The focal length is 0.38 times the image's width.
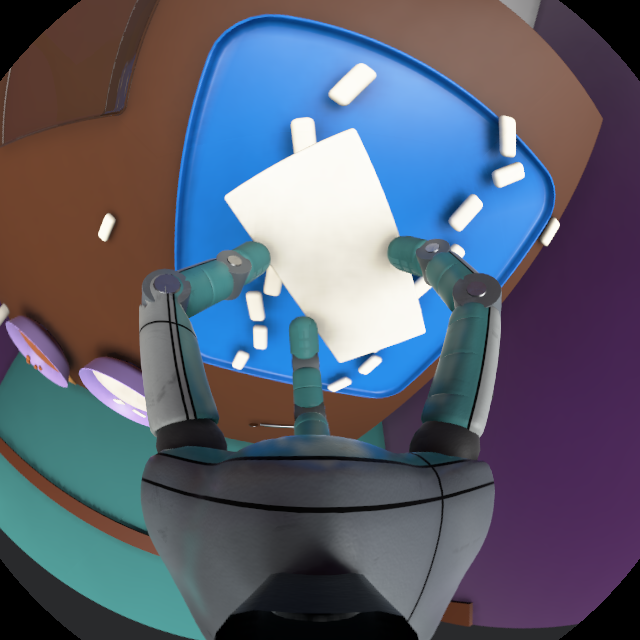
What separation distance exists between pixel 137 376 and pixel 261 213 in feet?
1.97

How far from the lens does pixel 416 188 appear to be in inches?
9.69

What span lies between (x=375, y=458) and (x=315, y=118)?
0.29m

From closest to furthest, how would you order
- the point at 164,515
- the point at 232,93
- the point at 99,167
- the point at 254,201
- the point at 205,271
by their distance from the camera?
the point at 164,515, the point at 205,271, the point at 254,201, the point at 232,93, the point at 99,167

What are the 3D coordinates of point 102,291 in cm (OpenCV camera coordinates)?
(-45.5, -6.0, 35.6)

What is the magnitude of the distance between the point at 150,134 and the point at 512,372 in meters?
0.94

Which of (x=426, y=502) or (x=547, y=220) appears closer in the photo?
(x=426, y=502)

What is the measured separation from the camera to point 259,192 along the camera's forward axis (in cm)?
9.9

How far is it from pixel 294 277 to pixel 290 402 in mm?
547

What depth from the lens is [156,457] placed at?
36 mm

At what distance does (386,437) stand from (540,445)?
0.82 metres

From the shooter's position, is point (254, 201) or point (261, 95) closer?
point (254, 201)

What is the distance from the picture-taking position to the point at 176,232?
0.877 feet

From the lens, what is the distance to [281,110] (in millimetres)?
187

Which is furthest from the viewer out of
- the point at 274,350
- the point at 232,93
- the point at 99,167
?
the point at 274,350

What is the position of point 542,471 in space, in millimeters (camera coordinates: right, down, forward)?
(555, 378, 326)

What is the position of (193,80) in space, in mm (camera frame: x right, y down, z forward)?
(-146, -277, 149)

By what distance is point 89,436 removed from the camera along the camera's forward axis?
615mm

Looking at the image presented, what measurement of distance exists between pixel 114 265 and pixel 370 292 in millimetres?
450

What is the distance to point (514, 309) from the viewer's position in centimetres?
57.2

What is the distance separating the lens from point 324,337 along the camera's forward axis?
0.16 metres

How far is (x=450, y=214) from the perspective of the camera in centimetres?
26.5
